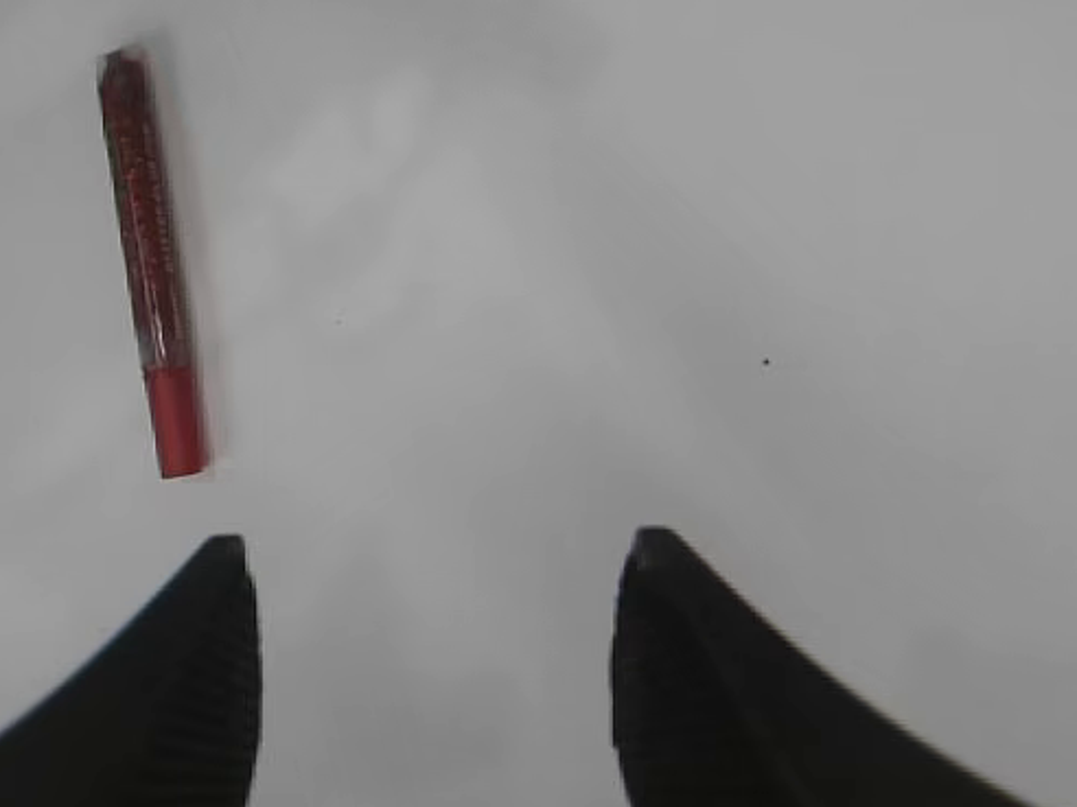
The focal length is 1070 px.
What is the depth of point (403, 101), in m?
0.317
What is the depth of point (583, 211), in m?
0.306
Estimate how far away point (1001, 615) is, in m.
0.285
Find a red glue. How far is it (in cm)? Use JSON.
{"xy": [152, 287], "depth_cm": 31.8}
